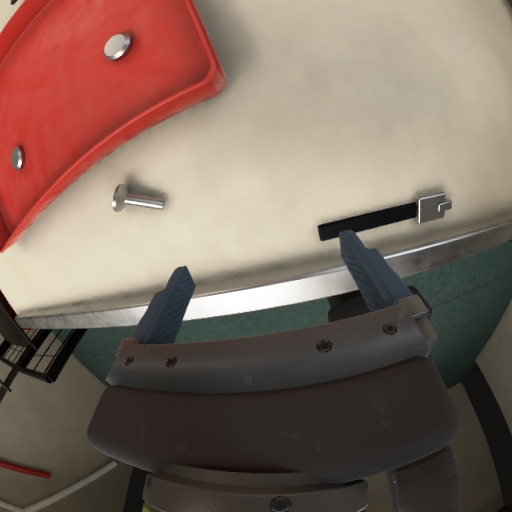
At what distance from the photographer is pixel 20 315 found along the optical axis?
41.5 centimetres

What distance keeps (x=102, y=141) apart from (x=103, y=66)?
5.09 inches

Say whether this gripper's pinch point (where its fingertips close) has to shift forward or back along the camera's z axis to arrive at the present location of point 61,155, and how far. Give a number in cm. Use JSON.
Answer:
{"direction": "forward", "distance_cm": 5.3}

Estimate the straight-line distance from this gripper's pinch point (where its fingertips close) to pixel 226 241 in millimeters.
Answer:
134

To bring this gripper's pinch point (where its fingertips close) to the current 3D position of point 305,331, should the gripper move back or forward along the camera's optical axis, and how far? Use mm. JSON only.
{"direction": "back", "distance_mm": 90}

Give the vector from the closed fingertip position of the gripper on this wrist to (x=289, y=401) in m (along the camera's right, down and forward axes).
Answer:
(0.004, 0.032, -0.109)

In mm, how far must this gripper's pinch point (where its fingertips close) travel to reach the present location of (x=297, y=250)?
138

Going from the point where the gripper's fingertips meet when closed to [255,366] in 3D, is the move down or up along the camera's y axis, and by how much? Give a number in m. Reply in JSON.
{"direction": "down", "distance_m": 0.028}

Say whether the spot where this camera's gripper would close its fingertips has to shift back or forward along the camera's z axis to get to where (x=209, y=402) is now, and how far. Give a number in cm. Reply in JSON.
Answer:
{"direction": "back", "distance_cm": 10.5}

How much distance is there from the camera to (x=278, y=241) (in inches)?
10.92

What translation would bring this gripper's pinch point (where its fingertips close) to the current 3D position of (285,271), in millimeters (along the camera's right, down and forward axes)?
(34, 17, 128)

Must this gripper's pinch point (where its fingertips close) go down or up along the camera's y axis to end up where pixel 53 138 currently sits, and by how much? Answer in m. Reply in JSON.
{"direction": "up", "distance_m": 0.177}

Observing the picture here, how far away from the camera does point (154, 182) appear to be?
9.51 inches

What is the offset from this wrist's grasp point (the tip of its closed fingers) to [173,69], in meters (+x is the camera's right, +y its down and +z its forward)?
(-0.095, -0.208, 0.014)

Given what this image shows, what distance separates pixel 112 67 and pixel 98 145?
0.12 metres

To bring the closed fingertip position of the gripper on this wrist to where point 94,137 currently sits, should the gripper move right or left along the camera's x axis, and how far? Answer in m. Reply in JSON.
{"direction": "left", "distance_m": 0.213}

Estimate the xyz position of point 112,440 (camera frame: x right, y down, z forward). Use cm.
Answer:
(-4.3, 5.5, 3.9)

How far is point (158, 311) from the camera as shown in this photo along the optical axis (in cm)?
11.6

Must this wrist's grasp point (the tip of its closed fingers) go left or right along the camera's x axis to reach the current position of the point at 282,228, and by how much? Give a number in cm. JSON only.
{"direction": "right", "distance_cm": 2.8}

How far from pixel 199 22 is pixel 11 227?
1.752 feet
